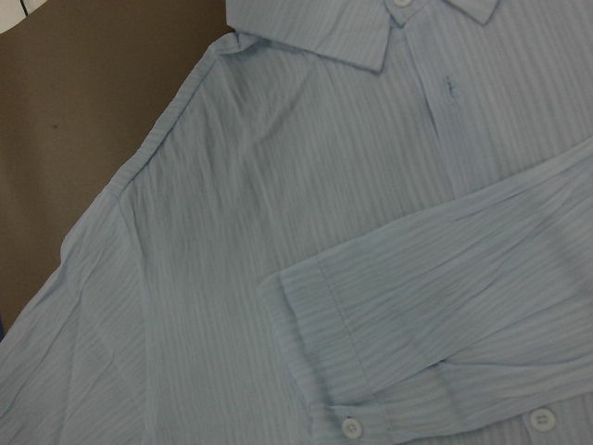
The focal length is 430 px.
Point (290,107) has a depth from the camera of 29 centimeters.
Point (544,153) has a depth from the camera of 24 centimeters.
Point (42,312) has a depth from the camera of 37 centimeters.
Point (485,148) has a depth from the camera of 25 centimeters.
Point (192,308) has a depth from the camera of 31 centimeters.
Point (286,47) has a depth from the camera of 30 centimeters.
Between point (41,99) and point (290,107), the distance is 24 centimeters.
Point (485,148) and point (544,153) sit about 3 centimeters from each other.
